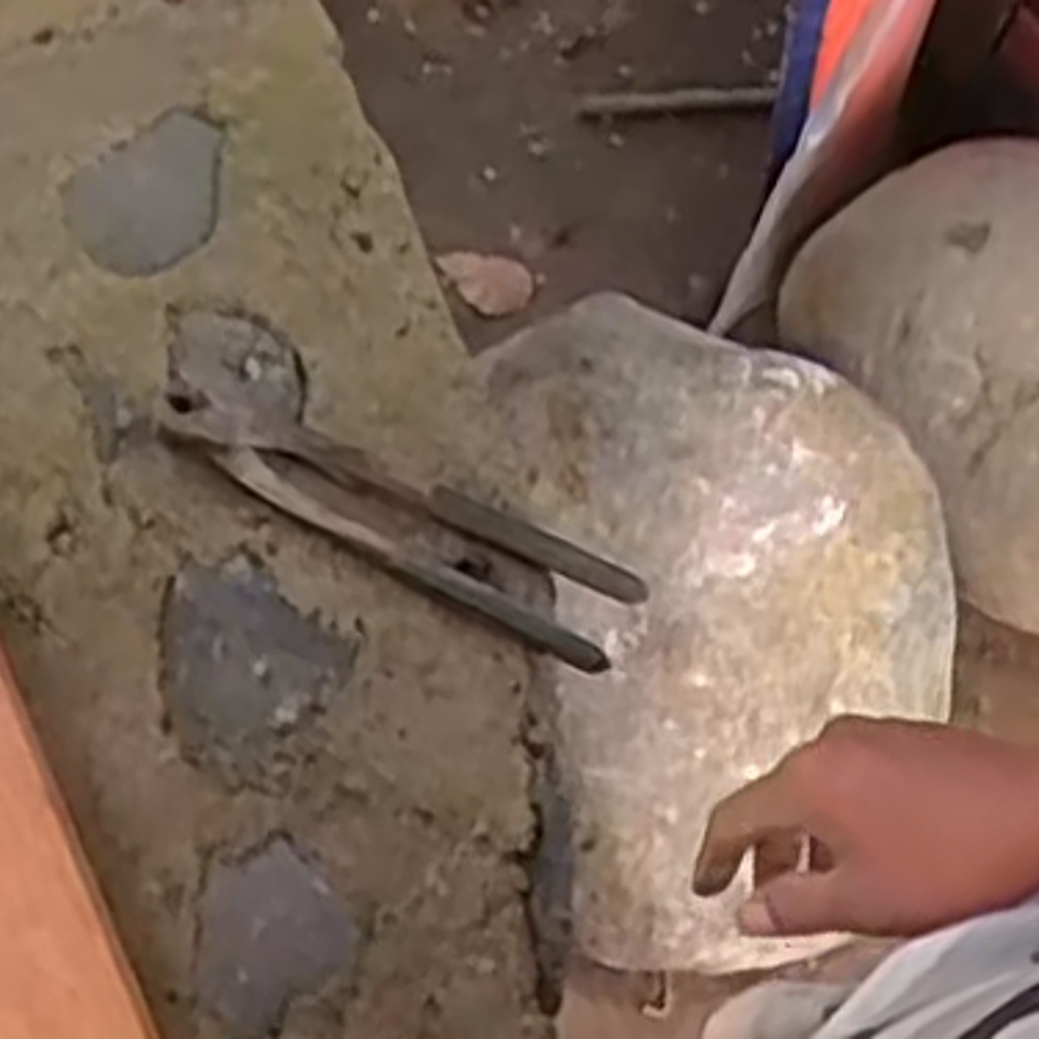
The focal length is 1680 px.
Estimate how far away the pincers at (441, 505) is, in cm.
71.8
